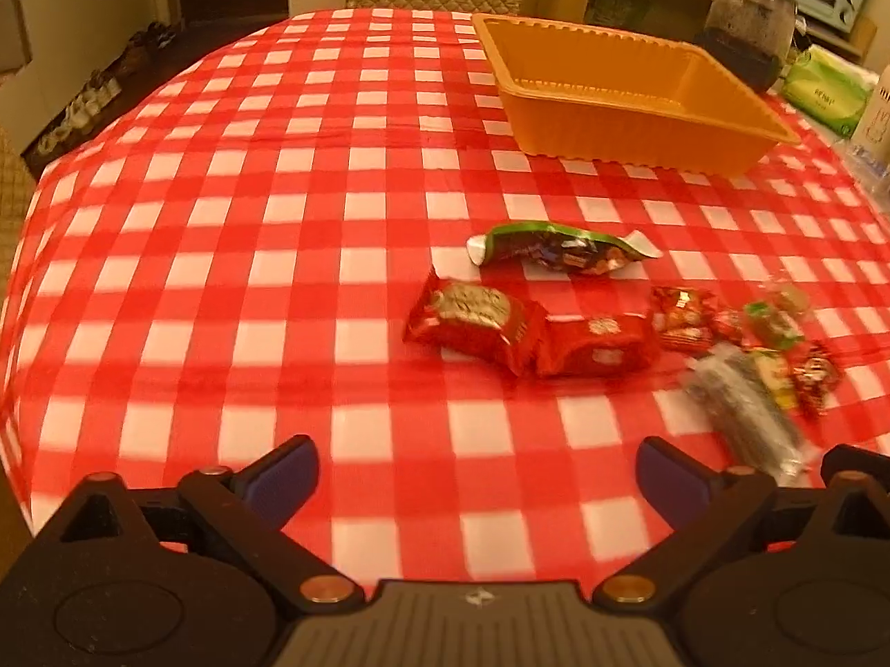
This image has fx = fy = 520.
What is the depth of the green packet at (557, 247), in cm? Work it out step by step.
True size ≈ 11.9 cm
Endpoints: (468, 241), (659, 254)
Apparent size = √((659 − 468)² + (254 − 241)²) = 191 px
Depth = focal length × true size / apparent size = 520 × 11.9 / 191 = 32.4 cm
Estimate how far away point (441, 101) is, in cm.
44.6
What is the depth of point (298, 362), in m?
0.253
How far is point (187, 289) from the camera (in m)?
0.274
